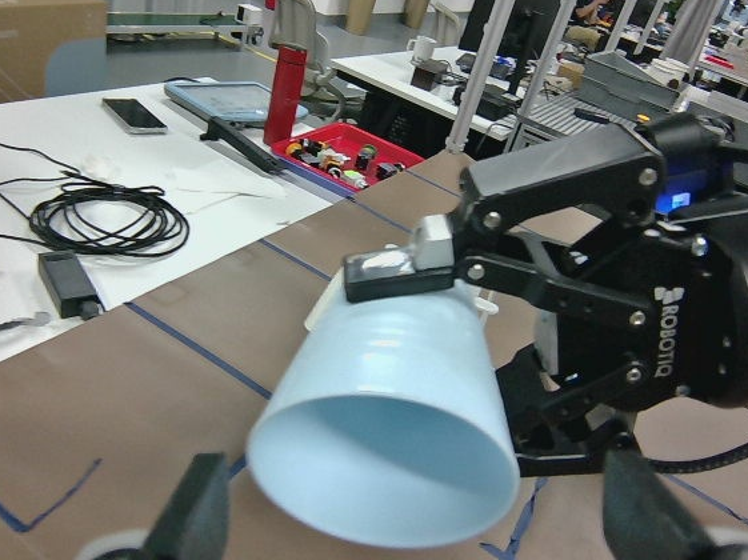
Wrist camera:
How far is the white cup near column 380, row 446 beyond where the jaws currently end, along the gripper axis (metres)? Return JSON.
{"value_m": 0.070}

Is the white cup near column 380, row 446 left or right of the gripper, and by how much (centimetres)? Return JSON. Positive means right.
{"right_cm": -1.0}

